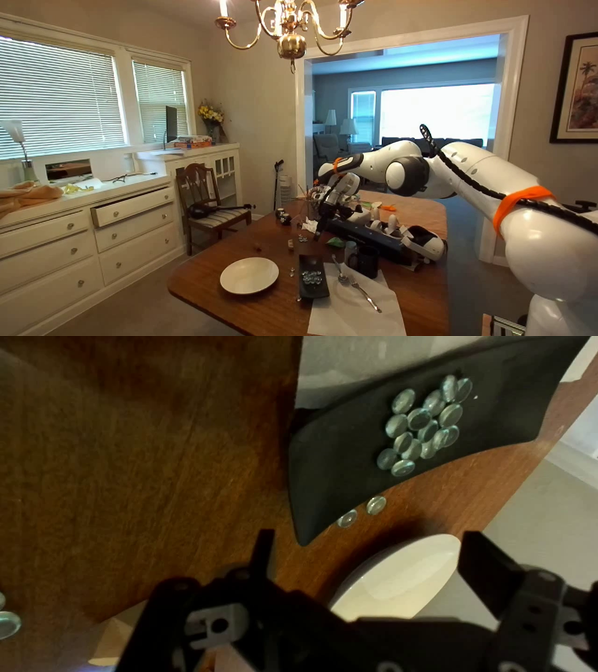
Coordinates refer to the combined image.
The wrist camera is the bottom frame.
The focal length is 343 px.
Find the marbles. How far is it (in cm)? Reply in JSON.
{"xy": [420, 418], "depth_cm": 25.1}
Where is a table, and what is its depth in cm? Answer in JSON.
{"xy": [140, 457], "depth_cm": 18.4}
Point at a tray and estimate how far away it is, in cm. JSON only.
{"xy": [343, 459], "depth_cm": 24.1}
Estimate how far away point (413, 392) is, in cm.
23.7
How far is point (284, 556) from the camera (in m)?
0.303
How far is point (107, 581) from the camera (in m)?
0.226
